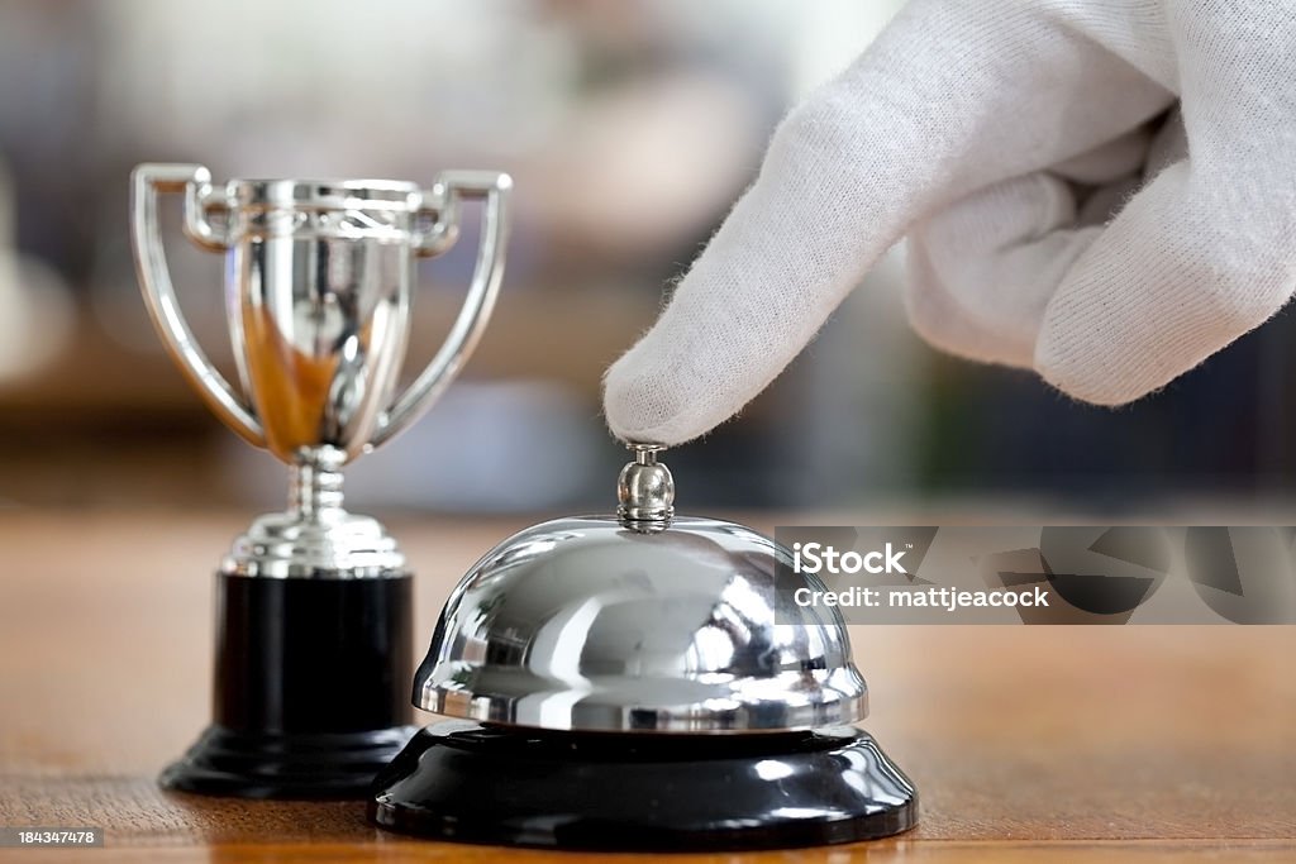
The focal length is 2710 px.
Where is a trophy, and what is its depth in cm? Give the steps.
Pixel: (313, 424)
Opposite edges: (298, 797), (323, 185)
Size in the image = √((323 - 298)² + (797 - 185)²) = 613 px
Real size ≈ 10.6 cm
Depth = focal length · real size / size in the image = 2710 · 10.6 / 613 = 46.9 cm
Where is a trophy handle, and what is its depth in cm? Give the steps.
Pixel: (165, 290)
Opposite edges: (152, 163), (248, 440)
Size in the image = √((248 - 152)² + (440 - 163)²) = 293 px
Real size ≈ 5.4 cm
Depth = focal length · real size / size in the image = 2710 · 5.4 / 293 = 49.9 cm
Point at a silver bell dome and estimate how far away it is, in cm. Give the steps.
Pixel: (639, 629)
Opposite edges: (441, 621), (846, 636)
Size in the image = √((846 - 441)² + (636 - 621)²) = 405 px
Real size ≈ 5.8 cm
Depth = focal length · real size / size in the image = 2710 · 5.8 / 405 = 38.8 cm
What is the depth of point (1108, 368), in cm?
41.1
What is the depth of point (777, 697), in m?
0.386
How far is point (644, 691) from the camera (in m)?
0.381
